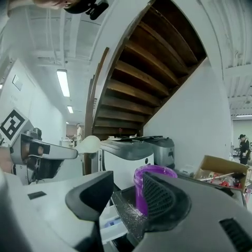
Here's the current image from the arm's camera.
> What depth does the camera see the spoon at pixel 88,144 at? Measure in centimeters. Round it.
Approximately 20 centimeters.
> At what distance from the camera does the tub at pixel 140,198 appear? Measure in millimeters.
It's 250 millimeters away.
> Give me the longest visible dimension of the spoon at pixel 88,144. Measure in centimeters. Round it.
I make the spoon at pixel 88,144 about 6 centimeters.
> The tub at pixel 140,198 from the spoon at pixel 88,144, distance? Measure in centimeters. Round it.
Approximately 27 centimeters.
